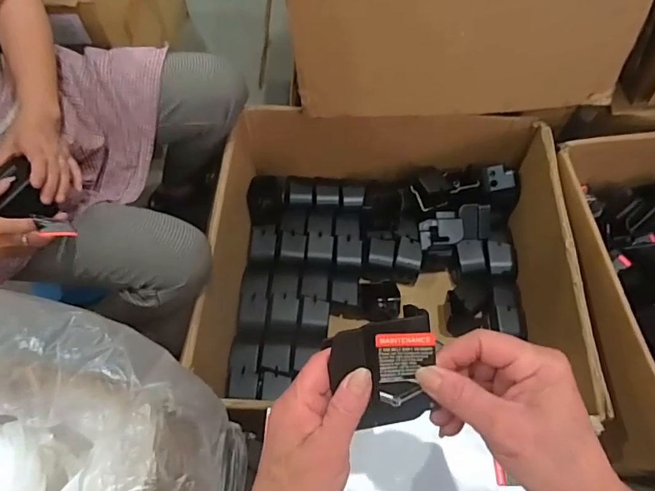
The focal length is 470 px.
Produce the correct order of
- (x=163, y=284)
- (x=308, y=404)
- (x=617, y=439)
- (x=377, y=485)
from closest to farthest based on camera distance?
(x=308, y=404)
(x=377, y=485)
(x=163, y=284)
(x=617, y=439)

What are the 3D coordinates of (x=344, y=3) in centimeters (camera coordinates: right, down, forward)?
(2.6, -36.9, 71.6)

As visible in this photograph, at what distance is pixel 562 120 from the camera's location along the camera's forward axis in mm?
939

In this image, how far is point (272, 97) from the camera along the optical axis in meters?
1.364

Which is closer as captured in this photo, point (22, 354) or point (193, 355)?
point (22, 354)

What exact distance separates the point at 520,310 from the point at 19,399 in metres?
0.818

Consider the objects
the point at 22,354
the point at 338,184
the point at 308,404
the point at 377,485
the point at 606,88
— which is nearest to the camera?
the point at 308,404

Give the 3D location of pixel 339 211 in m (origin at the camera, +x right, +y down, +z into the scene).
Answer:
(0.027, -0.074, 1.025)

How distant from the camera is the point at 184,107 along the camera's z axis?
768 mm

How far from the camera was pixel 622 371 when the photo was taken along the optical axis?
2.342ft

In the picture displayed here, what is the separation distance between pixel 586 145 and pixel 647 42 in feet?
0.733

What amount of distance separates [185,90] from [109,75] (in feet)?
0.367

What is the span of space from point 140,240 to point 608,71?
0.796 meters

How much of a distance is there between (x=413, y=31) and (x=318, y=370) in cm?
62.4

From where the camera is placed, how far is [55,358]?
1.282 feet

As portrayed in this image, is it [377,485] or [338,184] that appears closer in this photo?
[377,485]

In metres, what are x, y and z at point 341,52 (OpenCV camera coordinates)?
(0.022, -0.313, 0.764)

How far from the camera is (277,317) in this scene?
0.915m

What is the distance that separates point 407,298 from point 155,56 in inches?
26.18

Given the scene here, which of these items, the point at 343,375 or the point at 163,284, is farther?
the point at 163,284

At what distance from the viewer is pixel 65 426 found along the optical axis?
46.1cm

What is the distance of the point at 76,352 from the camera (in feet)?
1.285

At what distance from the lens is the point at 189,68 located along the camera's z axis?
0.748 m
